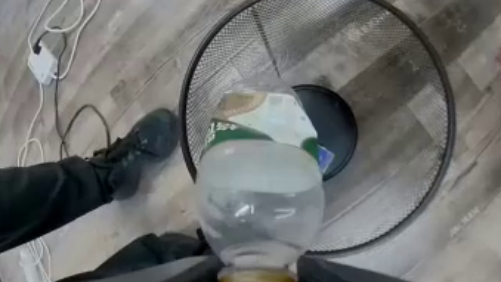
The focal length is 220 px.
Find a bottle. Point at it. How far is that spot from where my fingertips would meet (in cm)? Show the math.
Where the fingertips would meet: pixel (242, 257), depth: about 10.7 cm
Bottle: pixel (260, 197), depth: about 10.4 cm
Ahead = object depth - fingertip depth = 10.4 - 10.7 = -0.3 cm
Right of the fingertips: about 0.9 cm
Down from the fingertips: about -3.2 cm
Total distance = sqrt(ahead^2 + right^2 + down^2) = sqrt((-0.3)^2 + 0.9^2 + (-3.2)^2) = 3.3 cm
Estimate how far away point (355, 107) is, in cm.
42.1
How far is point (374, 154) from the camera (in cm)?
41.4
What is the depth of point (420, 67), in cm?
39.1
